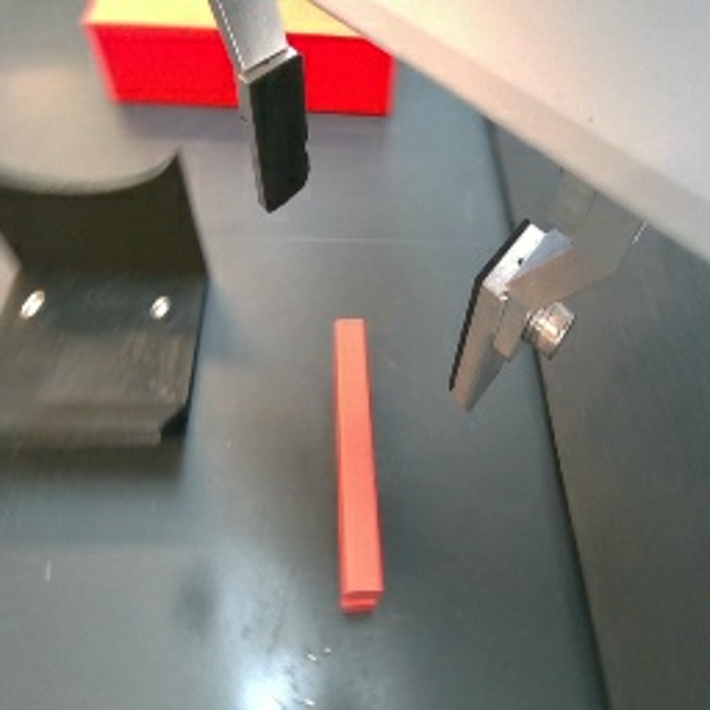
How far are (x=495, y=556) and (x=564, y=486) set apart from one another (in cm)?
5.2

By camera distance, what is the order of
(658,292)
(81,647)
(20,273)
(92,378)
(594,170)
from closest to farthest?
(594,170) < (81,647) < (658,292) < (92,378) < (20,273)

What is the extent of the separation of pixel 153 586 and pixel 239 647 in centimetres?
4.8

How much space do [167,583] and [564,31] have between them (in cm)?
22.1

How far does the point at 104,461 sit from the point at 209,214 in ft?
0.47

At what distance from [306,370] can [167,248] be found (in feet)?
0.33

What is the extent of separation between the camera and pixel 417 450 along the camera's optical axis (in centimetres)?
24.0

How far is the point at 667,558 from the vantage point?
185 mm

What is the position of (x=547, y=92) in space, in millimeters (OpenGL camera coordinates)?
(30, 30, -64)

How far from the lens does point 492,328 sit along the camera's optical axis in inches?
4.40

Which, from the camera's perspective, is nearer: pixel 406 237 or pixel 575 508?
pixel 575 508

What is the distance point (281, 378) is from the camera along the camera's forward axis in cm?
25.5

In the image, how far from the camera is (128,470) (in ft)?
0.75

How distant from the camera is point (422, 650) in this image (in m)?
0.20

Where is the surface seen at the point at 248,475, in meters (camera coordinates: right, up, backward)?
(-0.053, -0.048, -0.231)

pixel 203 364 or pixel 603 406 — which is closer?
pixel 603 406

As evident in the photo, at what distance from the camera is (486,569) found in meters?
0.22

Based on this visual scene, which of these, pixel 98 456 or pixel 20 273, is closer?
pixel 98 456

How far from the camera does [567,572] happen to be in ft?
0.71

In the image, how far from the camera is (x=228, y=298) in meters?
0.28

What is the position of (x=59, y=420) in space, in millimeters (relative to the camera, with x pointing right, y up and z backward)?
(-139, -24, -208)

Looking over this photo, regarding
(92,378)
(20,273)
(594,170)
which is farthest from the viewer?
(20,273)

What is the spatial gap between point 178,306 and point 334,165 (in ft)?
0.48
